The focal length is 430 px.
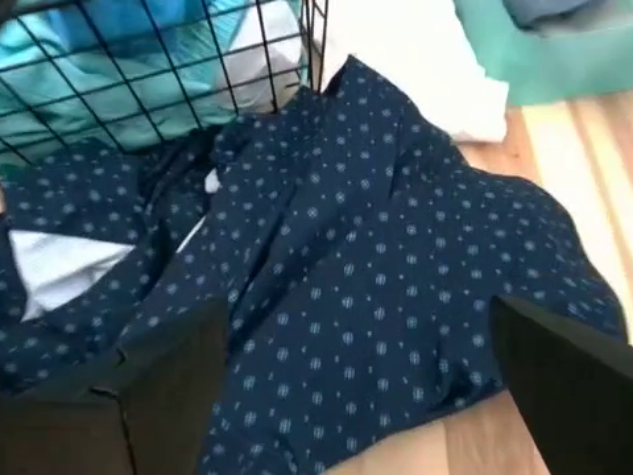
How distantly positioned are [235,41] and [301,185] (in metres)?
0.119

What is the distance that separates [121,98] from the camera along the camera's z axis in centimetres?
26.5

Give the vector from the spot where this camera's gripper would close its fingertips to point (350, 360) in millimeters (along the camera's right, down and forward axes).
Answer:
(3, 35, 82)

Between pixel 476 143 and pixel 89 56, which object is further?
pixel 476 143

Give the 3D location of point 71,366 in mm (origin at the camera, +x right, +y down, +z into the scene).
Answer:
(-129, 68, 225)

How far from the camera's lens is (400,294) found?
200mm

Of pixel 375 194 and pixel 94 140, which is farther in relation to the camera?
pixel 94 140

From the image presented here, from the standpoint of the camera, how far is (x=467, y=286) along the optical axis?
0.649 ft

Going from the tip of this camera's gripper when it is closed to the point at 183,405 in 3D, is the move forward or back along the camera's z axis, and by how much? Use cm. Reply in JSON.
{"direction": "back", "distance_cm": 3.1}

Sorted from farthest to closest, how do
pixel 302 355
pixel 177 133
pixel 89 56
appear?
pixel 177 133 > pixel 89 56 > pixel 302 355

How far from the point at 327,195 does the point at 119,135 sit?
0.533ft

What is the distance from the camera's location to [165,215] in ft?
0.826

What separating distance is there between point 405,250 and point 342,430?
88mm

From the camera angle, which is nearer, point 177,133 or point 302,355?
point 302,355

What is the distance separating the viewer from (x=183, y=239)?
0.825ft

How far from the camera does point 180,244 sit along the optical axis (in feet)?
0.824

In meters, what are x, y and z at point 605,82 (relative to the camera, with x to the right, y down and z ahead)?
(0.223, -0.119, 0.322)

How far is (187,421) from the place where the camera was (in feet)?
0.264

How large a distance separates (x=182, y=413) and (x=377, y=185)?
157 millimetres

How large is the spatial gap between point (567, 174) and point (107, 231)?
12.25 inches

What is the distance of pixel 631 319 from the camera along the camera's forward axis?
250mm

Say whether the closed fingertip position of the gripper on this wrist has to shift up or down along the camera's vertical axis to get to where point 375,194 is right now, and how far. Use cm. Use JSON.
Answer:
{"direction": "up", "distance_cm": 4.1}

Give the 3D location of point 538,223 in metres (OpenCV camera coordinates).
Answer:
(0.112, -0.007, 0.211)

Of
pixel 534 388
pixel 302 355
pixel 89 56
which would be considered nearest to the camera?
pixel 534 388

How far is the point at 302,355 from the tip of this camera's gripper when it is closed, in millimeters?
94

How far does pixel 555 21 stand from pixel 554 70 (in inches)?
2.71

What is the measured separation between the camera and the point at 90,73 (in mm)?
248
